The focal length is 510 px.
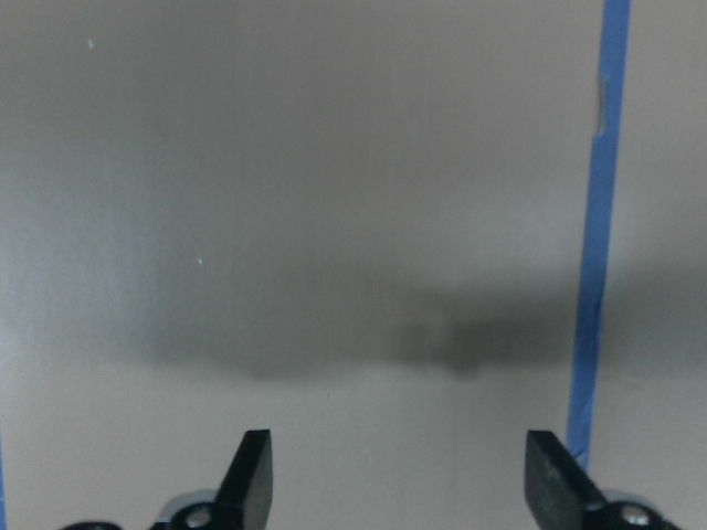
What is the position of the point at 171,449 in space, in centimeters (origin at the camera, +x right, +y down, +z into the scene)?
(-7.7, 7.6, 21.2)

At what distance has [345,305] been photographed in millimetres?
205

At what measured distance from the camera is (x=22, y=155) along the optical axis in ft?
0.646

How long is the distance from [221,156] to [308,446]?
12.2 centimetres

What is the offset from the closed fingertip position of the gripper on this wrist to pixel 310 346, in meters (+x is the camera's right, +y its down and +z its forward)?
(-0.031, -0.025, 0.047)

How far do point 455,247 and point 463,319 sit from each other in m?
0.029

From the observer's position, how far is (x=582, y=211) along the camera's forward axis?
20.0 centimetres

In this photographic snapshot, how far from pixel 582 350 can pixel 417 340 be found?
67mm

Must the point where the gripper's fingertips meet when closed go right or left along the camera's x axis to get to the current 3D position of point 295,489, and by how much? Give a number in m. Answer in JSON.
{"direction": "left", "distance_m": 0.038}

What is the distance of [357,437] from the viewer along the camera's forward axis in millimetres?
212

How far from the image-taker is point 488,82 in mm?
194

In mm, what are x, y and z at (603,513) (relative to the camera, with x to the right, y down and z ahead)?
(52, 52, 107)

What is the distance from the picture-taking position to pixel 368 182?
0.198 meters

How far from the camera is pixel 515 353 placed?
207 mm

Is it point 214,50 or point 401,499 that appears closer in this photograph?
point 214,50

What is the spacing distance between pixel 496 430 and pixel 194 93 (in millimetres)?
180

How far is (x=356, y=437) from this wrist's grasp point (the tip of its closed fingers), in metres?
0.055

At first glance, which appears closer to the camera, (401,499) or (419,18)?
(419,18)

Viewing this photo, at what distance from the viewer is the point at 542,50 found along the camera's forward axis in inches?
7.58

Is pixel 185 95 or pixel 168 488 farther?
pixel 168 488

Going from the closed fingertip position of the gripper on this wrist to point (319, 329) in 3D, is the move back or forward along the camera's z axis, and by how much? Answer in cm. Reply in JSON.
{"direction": "forward", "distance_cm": 4.6}

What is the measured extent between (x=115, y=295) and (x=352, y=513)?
0.133 meters

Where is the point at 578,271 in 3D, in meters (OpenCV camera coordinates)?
(0.088, 0.002, 0.203)

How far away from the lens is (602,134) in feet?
0.645

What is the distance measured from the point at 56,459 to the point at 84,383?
0.118ft
